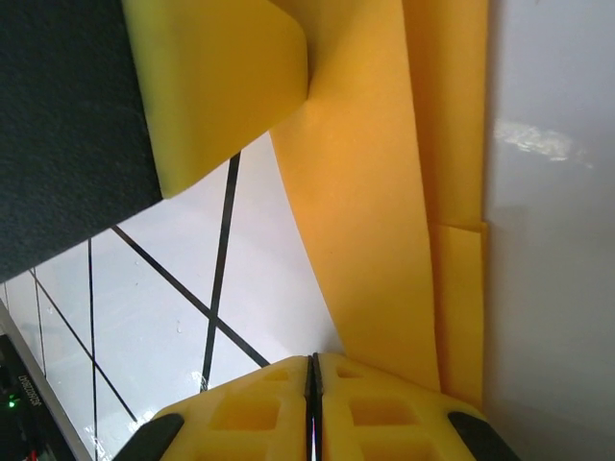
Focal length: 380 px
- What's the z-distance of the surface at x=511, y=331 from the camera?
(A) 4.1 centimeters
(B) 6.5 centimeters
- B
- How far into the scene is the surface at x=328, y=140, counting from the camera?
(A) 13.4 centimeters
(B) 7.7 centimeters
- B
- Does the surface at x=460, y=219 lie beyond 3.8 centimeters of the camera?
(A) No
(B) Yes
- B
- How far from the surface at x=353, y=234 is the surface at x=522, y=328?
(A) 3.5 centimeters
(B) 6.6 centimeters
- A
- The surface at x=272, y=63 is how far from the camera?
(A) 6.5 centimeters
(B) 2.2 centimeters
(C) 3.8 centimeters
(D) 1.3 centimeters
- A
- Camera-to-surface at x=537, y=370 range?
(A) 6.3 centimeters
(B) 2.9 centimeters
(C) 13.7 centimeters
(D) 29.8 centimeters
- A
